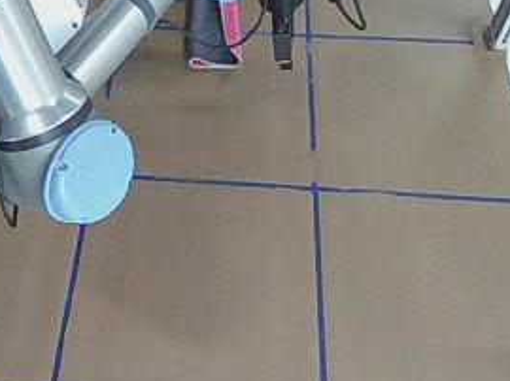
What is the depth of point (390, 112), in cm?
134.5
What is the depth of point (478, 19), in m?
1.49
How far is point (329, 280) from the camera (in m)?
1.13
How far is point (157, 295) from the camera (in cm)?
111.6
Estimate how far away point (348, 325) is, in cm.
108.7
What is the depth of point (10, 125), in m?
0.73
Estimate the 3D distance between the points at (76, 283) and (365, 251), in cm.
48.2
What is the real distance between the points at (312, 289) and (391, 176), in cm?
28.7
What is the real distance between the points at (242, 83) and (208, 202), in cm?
29.9
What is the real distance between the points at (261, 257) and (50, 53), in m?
0.57
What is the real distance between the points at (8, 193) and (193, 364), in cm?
41.1
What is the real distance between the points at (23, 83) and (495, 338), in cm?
81.3
